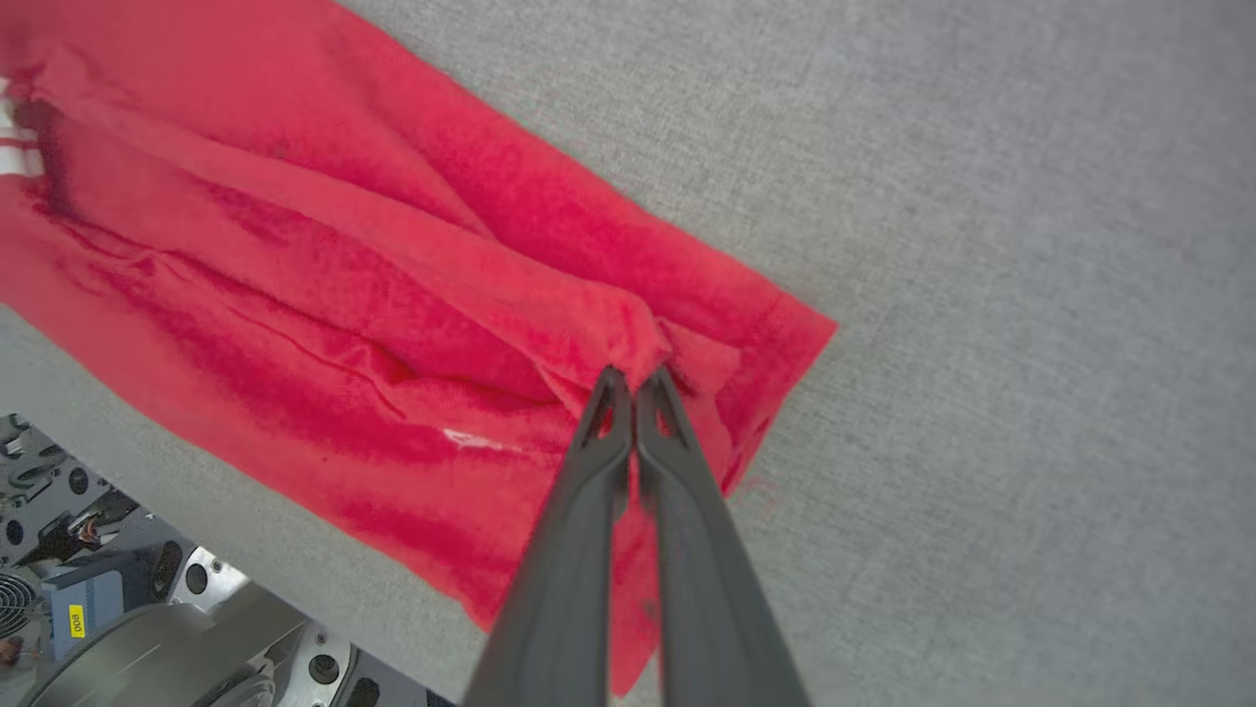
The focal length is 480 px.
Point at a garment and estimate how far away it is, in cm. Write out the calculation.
Position in the image: (325, 263)
Edges: (230, 461), (466, 92)
Apparent size = sqrt((466 - 230)^2 + (461 - 92)^2) = 438 px
Actual size: about 15.1 cm
Depth = focal length * actual size / apparent size = 480 * 15.1 / 438 = 16.5 cm
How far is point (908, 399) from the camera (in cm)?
14.5
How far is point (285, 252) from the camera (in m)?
0.164
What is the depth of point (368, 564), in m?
0.175
